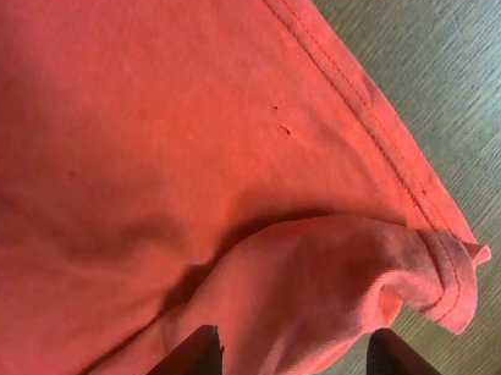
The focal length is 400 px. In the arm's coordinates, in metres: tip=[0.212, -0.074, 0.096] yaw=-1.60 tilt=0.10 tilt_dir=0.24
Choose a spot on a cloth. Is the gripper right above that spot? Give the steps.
Cloth: pixel (172, 182)
Spot straight below the gripper: (300, 199)
Error right in the image ≈ -0.063 m
Error up in the image ≈ 0.008 m
Image right, in the arm's axes = (cos(yaw), sin(yaw)) = (cos(-1.60), sin(-1.60)) = (-0.029, -1.000)
Image up, in the arm's axes = (-sin(yaw), cos(yaw)) = (1.000, -0.029)
Move = error right × image right + error up × image up = -0.063 × (-0.029, -1.000) + 0.008 × (1.000, -0.029) = (0.010, 0.063) m
New position = tip + move = (0.212, -0.074) + (0.010, 0.063) = (0.222, -0.011) m
Distance to move = √(0.010² + 0.063²) = 0.064 m
Lined up (within 0.02 m)? 0.064 ≥ 0.02, so no
